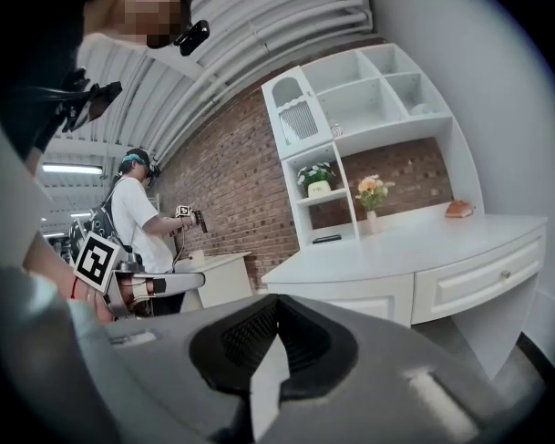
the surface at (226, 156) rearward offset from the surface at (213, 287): 523mm
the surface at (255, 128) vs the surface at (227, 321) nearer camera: the surface at (227, 321)
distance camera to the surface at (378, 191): 553mm
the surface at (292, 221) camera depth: 1059mm
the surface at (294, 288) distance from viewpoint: 345mm
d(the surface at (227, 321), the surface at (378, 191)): 727mm
